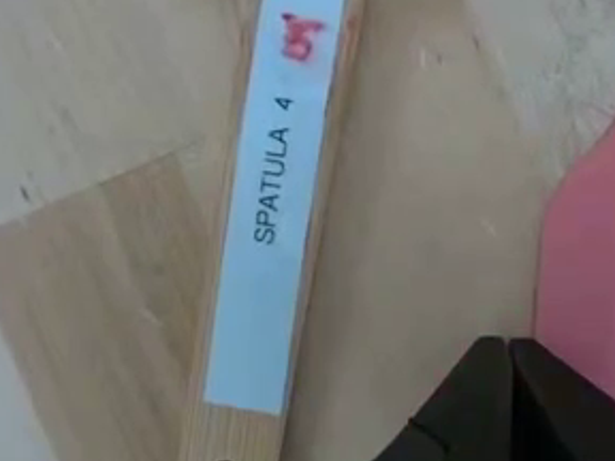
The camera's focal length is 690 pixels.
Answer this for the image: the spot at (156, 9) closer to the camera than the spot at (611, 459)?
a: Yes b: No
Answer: b
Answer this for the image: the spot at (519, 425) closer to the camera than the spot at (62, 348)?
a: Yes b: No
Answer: a
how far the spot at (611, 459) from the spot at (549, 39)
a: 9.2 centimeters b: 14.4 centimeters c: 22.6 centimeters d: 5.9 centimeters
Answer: d
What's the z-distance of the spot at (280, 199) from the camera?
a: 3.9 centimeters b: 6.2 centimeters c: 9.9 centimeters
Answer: c
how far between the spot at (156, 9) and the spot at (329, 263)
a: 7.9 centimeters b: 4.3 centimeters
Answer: b
